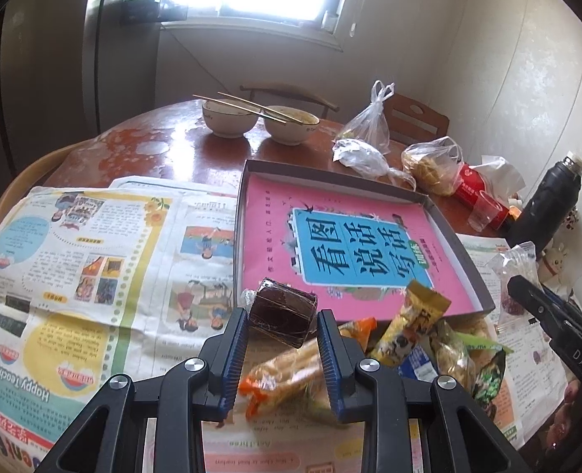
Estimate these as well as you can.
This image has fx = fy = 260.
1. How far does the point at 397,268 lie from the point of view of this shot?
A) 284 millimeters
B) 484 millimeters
A
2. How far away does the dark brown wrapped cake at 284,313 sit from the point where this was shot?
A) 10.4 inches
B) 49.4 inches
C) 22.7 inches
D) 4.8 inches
D
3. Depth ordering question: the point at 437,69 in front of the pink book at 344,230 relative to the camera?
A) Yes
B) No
B
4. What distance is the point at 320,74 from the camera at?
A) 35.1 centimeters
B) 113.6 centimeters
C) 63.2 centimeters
B
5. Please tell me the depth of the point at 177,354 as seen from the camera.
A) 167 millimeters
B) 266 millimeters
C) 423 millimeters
A
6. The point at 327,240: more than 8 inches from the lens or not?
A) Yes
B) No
A
